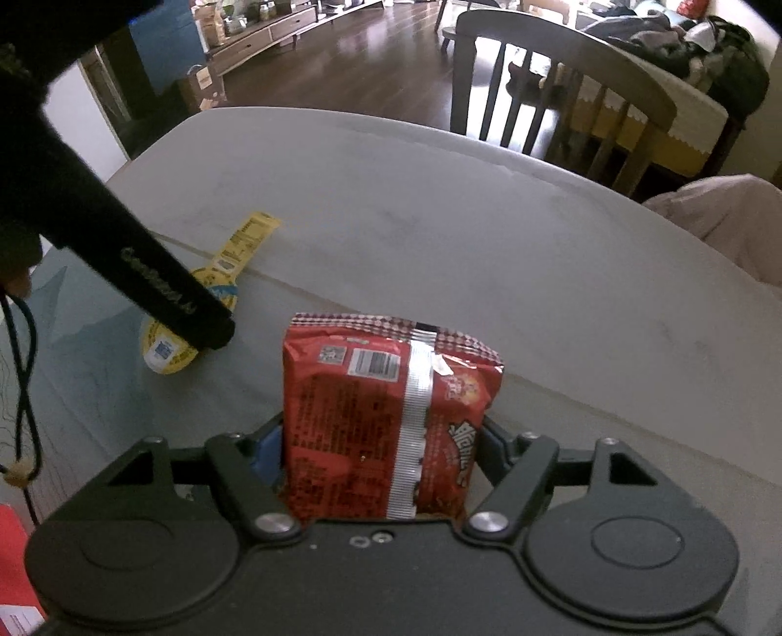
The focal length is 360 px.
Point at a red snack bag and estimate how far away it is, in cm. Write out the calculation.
Position in the image: (386, 421)
Endpoints: (283, 417), (483, 418)
Apparent span = sqrt((483 - 283)**2 + (418 - 417)**2) = 200 px
Actual span ~ 6.7 cm
Distance = focal length * actual span / apparent span = 360 * 6.7 / 200 = 12.1 cm
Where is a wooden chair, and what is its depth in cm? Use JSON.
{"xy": [570, 52], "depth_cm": 43.9}
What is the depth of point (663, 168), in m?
1.145
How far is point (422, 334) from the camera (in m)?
0.130
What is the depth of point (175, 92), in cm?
140.2
